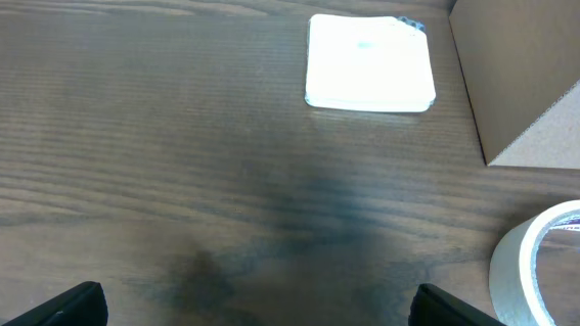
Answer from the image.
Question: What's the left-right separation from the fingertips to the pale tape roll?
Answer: 11.5 cm to the right

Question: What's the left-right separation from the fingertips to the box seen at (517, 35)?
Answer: 14.0 cm to the right

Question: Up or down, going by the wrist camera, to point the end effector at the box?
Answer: Up

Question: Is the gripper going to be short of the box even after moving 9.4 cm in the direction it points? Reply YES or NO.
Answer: YES

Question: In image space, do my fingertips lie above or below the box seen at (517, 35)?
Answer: Below

